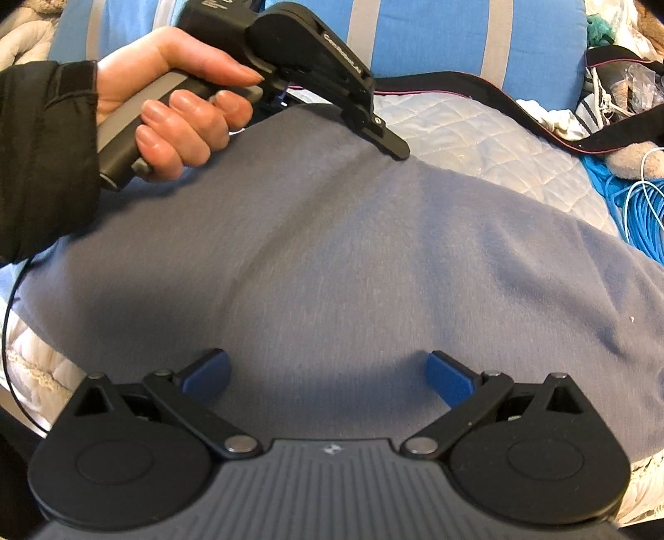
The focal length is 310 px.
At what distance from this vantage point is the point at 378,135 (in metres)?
0.198

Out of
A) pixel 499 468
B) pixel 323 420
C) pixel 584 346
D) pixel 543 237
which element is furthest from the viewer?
pixel 543 237

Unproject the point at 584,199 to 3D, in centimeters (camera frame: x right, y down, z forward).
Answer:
(33.0, -10.6, 28.8)

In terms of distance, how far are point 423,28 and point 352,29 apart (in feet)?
0.384

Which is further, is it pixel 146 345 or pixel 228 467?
pixel 146 345

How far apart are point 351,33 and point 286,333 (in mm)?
501

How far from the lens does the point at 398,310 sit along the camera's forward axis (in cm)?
15.2

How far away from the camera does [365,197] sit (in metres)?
0.189

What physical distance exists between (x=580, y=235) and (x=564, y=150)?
0.326m

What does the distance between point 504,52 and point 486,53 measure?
0.034m

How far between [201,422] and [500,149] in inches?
15.63

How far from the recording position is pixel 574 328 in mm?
142

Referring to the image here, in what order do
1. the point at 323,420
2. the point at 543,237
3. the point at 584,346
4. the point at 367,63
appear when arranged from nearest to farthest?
1. the point at 323,420
2. the point at 584,346
3. the point at 543,237
4. the point at 367,63

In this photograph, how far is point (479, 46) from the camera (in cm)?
34.6

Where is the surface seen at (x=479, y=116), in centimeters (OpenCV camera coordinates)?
(20.9, -23.0, 35.0)

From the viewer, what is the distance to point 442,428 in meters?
0.061

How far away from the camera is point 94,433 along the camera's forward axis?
48 millimetres

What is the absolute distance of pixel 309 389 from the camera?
0.122m

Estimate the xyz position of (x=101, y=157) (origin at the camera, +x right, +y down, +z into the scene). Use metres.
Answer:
(-0.121, -0.065, 0.120)

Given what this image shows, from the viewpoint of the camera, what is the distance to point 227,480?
0.044m

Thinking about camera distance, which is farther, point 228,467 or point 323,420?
point 323,420

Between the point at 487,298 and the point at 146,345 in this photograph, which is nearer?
the point at 146,345
